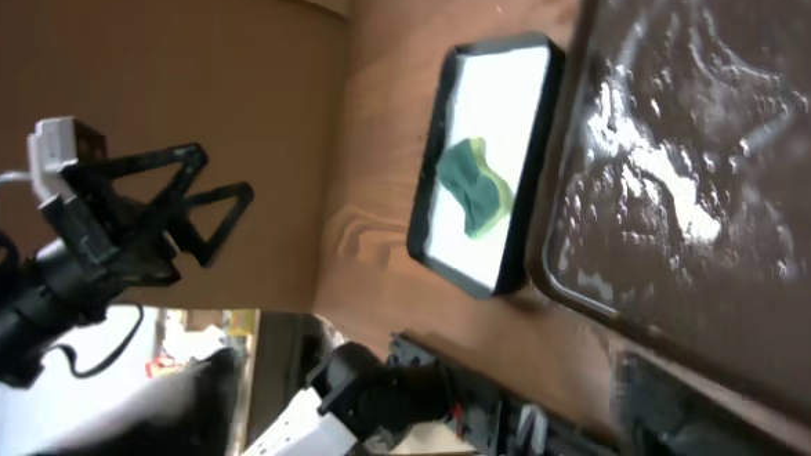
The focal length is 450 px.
the sponge distance along gripper axis: 39cm
L/R offset to the sponge: Right: 5cm
